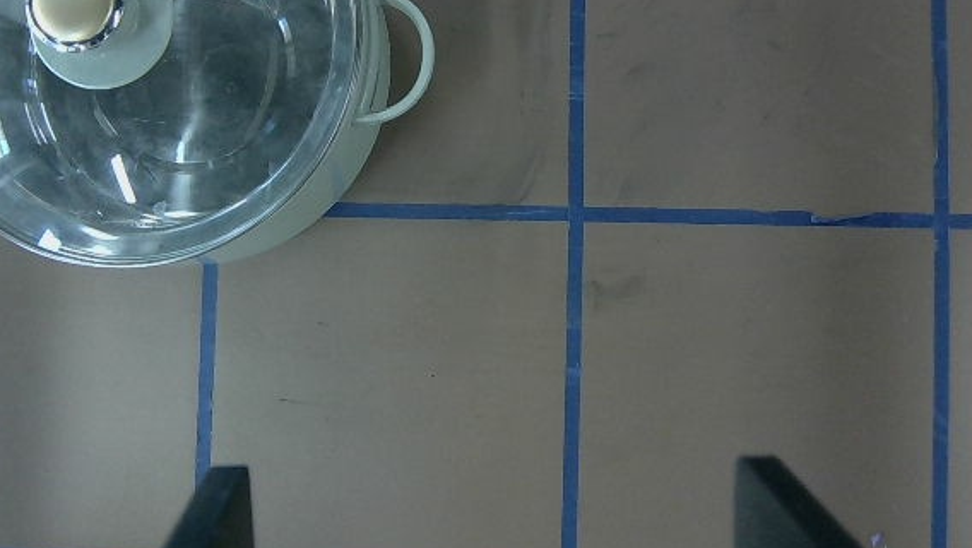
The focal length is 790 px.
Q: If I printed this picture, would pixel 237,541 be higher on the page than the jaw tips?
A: No.
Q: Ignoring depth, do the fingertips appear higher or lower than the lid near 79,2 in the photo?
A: In the photo, the fingertips appear lower than the lid near 79,2.
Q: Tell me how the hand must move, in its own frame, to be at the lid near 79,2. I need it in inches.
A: Move the gripper 7 in to the left, 5 in up and 8 in forward.
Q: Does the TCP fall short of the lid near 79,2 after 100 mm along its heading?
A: Yes.
